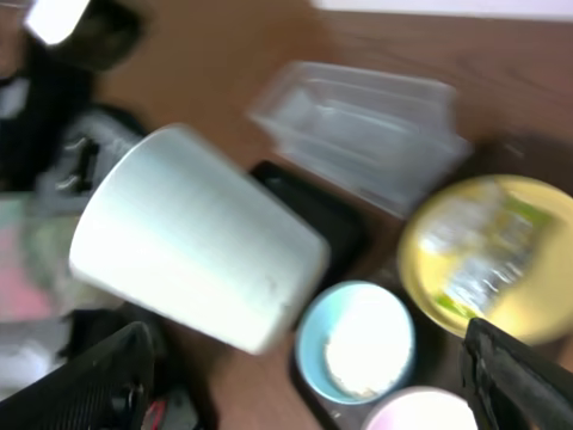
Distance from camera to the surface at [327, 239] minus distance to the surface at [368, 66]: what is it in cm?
-19.9cm
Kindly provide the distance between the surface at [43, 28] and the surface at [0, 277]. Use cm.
92.9cm
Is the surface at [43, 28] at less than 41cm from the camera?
yes
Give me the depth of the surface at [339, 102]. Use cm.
67.3cm
